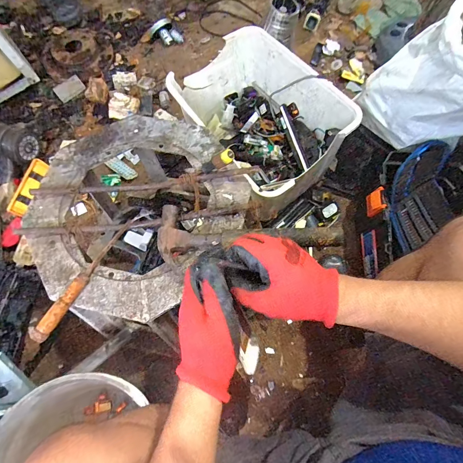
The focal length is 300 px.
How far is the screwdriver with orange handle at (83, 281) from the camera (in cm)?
49.2
